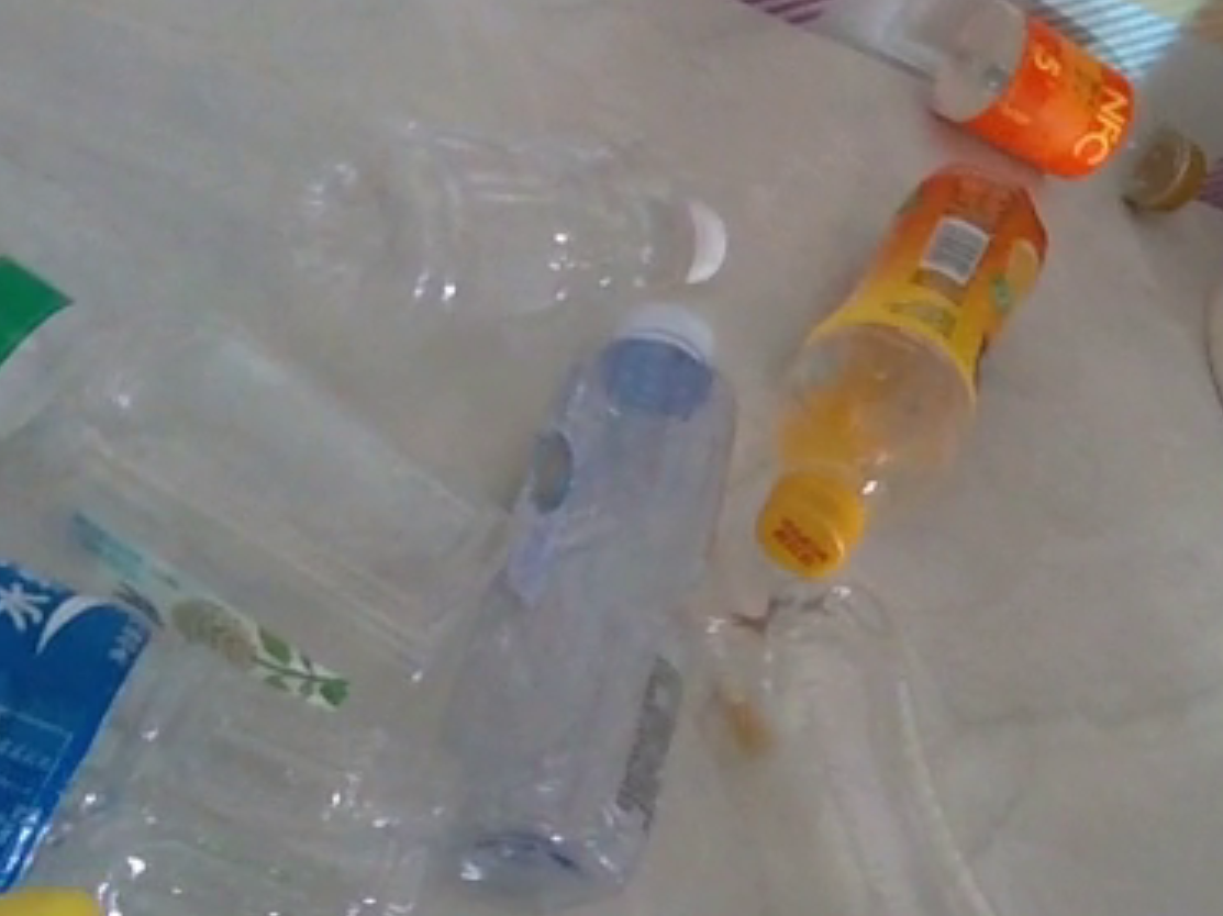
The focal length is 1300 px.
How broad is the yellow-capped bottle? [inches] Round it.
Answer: 2
